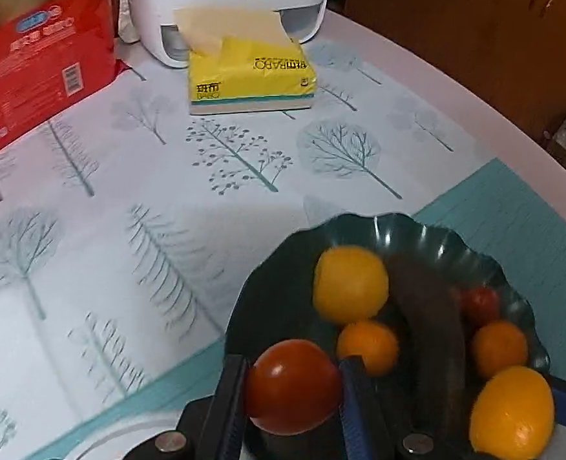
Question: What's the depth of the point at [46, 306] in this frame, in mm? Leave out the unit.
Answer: 264

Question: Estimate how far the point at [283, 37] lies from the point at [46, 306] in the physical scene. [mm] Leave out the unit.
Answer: 375

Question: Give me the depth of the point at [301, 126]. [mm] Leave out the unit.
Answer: 417

